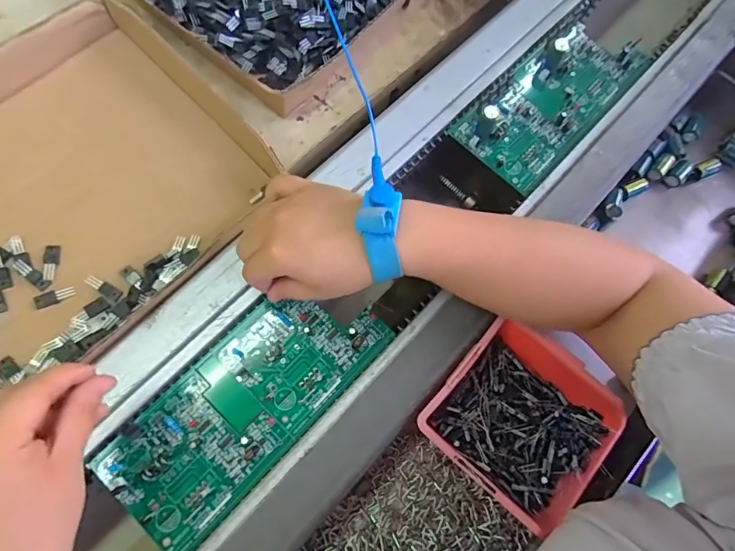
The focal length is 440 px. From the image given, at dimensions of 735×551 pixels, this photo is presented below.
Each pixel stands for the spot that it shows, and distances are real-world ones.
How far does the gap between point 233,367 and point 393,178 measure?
0.213m

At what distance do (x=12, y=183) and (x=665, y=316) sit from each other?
0.510 meters

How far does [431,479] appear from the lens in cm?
35.9

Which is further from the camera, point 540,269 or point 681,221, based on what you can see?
point 681,221

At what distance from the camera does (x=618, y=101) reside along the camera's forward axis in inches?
17.21

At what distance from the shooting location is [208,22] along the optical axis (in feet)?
1.362

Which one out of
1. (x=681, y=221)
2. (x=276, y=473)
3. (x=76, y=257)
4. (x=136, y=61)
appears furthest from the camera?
(x=681, y=221)

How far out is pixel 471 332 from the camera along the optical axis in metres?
0.349

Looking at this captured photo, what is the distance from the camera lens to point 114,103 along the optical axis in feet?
1.288

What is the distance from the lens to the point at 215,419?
1.064ft

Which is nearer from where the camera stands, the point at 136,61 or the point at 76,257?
the point at 76,257

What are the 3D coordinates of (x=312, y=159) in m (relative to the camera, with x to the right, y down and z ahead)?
(-0.051, -0.109, 0.417)

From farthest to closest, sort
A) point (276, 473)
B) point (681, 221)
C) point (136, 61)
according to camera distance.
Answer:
point (681, 221)
point (136, 61)
point (276, 473)

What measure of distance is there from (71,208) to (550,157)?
16.66 inches

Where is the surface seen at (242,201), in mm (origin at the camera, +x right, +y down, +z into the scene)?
(-110, -65, 390)

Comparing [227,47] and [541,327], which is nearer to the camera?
[541,327]

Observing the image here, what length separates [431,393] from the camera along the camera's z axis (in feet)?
1.065

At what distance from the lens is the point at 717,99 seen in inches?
19.75

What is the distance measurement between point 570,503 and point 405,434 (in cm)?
13.5

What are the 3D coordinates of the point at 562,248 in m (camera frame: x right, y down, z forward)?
(0.142, -0.019, 0.316)

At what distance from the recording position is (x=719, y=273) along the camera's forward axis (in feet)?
1.411

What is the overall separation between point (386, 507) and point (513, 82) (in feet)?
1.346

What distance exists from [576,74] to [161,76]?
1.316 ft
